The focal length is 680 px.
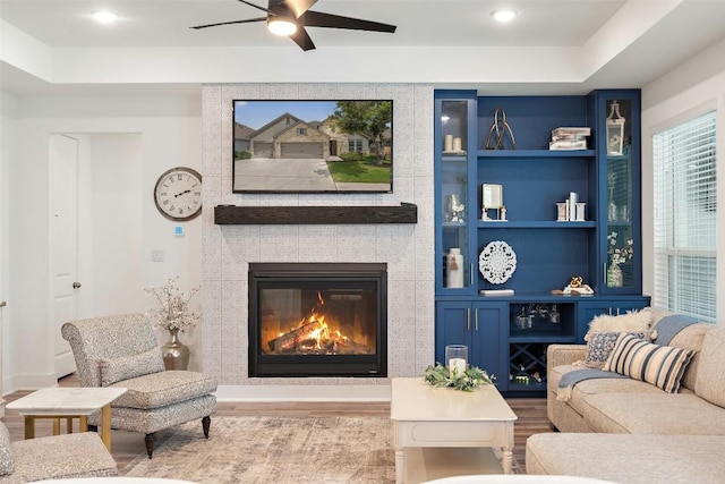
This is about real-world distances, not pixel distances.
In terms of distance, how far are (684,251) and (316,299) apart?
109 inches

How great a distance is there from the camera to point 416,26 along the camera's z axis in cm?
478

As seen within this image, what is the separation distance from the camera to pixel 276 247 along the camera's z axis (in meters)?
5.40

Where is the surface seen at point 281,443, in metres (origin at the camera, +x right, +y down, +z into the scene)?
(-0.50, 1.25, 4.22)

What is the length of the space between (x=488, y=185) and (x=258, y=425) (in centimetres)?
271

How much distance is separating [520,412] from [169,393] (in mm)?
2574

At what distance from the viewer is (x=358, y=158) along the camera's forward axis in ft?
17.6

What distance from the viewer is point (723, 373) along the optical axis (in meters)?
3.40

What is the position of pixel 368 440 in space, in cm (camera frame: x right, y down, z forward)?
(4, 125, 427)

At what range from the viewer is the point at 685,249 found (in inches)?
191

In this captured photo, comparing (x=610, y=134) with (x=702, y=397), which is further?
(x=610, y=134)

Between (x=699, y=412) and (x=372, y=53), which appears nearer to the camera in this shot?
(x=699, y=412)

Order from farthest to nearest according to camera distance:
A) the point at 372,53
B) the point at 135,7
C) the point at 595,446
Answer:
the point at 372,53
the point at 135,7
the point at 595,446

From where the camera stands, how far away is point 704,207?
4555mm

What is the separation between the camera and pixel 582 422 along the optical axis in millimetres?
3834

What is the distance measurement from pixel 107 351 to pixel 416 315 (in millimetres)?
2339

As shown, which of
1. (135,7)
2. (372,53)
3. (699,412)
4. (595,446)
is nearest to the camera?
(595,446)

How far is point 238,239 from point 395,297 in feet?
4.37

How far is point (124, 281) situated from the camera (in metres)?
6.84

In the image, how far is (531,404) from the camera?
5.30 meters

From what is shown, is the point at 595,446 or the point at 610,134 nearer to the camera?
the point at 595,446

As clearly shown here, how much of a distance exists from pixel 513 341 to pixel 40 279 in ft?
13.3

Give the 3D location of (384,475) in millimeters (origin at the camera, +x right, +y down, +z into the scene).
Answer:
(117, 1241, 3611)
